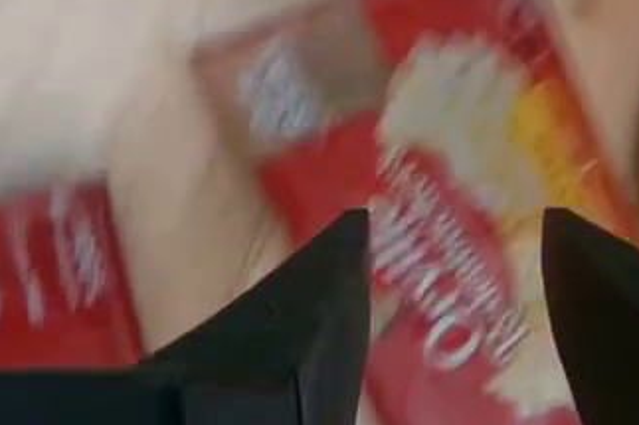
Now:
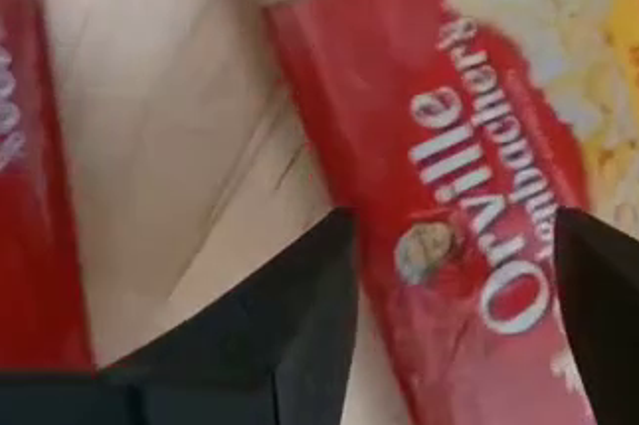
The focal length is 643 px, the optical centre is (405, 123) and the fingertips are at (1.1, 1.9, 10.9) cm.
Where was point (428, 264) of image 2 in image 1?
[385, 322]
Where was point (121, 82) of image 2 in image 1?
[159, 227]
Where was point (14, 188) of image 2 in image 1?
[101, 312]
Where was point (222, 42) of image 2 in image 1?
[223, 188]
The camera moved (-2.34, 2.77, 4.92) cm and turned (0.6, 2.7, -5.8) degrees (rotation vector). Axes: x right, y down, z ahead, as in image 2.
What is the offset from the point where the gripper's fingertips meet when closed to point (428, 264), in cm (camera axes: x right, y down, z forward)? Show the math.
In image 1: (385, 322)
Lens distortion: small
Without the rotation = (385, 322) rotated by (-0.6, -2.7, 5.8) degrees = (334, 325)
Parallax in x = 334 − 428 = -94 px
Pixels from centre = 334 − 405 = -71 px
Depth = (focal length × move right − pixels from centre × move ahead) / parallax = (643 × (-2.34) − (-71) × 4.92) / (-94) = (-1504.62 − (-349.32)) / (-94) = -1155.3 / (-94) = 12.3 cm
Right of the camera = (x − centre x) × depth / focal length = (428 − 405) × 12.3 / 643 = 0.4 cm
Down from the camera = (y − centre y) × depth / focal length = (264 − 123) × 12.3 / 643 = 2.7 cm
From the fingertips = (right, down, depth) − fingertips = (0.4, 2.7, 12.3) − (1.1, 1.9, 10.9) = (-0.7, 0.8, 1.4) cm
Is that point where the fingertips would close? maybe
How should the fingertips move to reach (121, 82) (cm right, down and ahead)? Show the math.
In image 1: (159, 227)
Lens distortion: small
Without the rotation = (159, 227) rotated by (-0.6, -2.7, 5.8) degrees = (113, 209)
Parallax in y = 209 − 82 = 127 px
Pixels from centre = 209 − 123 = 86 px
Depth = (focal length × move down − pixels from centre × move ahead) / parallax = (643 × 2.77 − 86 × 4.92) / 127 = (1781.11 − 423.12) / 127 = 1357.99 / 127 = 10.7 cm
Right of the camera = (x − centre x) × depth / focal length = (121 − 405) × 10.7 / 643 = -4.7 cm
Down from the camera = (y − centre y) × depth / focal length = (82 − 123) × 10.7 / 643 = -0.7 cm
From the fingertips = (right, down, depth) − fingertips = (-4.7, -0.7, 10.7) − (1.1, 1.9, 10.9) = (-5.8, -2.6, -0.2) cm
Is that point where the fingertips would close? no
